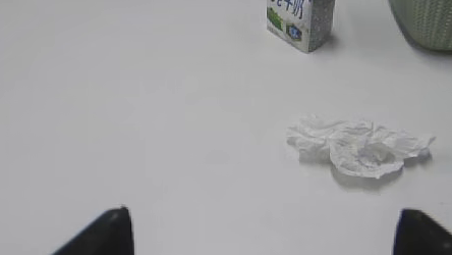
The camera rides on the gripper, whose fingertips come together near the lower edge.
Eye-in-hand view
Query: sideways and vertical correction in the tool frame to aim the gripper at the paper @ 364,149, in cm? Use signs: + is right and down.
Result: +9.1, +10.4
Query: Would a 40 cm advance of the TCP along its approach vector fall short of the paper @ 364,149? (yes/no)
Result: No
